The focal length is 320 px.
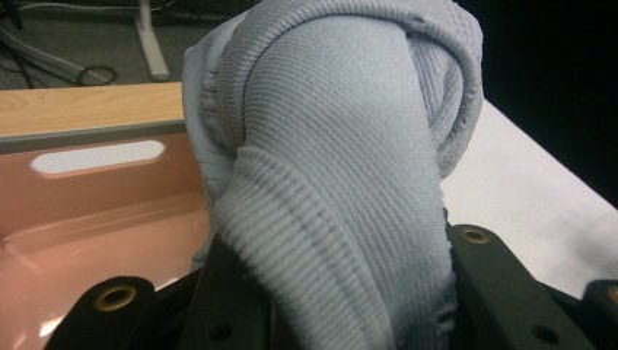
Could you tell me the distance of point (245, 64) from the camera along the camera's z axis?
0.254 feet

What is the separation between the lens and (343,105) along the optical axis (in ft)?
0.23

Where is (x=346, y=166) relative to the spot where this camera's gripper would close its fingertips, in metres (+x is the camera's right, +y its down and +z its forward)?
(-0.002, -0.009, -0.046)

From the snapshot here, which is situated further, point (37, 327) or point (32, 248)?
point (32, 248)

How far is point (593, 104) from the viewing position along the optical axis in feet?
3.19

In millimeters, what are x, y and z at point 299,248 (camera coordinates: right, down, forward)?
(-2, 14, 63)

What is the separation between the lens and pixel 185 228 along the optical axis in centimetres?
28.5

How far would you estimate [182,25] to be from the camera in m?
1.68

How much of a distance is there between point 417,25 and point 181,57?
163.4cm

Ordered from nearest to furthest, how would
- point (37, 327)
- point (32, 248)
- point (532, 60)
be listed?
point (37, 327), point (32, 248), point (532, 60)

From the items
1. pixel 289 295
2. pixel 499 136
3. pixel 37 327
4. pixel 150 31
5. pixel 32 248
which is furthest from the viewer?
pixel 150 31

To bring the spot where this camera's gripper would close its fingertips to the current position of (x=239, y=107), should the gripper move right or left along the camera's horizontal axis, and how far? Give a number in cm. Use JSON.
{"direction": "left", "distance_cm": 2.7}

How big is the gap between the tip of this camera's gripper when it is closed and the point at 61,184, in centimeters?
22.6

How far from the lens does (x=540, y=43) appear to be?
107.9cm

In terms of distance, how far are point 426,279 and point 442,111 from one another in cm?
4.7

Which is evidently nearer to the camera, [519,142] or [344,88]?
[344,88]

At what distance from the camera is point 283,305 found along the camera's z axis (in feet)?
0.20

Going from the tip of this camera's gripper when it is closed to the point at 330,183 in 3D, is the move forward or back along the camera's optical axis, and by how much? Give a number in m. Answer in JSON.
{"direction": "back", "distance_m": 0.047}

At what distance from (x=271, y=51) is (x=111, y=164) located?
0.23m

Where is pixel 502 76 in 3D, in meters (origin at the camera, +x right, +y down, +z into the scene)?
(0.732, -0.376, 1.192)

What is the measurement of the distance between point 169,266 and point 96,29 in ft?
5.40

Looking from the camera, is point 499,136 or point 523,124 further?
point 523,124

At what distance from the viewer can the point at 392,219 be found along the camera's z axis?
0.218ft

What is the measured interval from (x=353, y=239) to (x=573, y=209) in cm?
59.3

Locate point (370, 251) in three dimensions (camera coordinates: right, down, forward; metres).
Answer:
(0.013, 0.016, 0.066)

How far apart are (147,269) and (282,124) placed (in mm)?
238

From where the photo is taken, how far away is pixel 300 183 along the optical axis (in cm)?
6.6
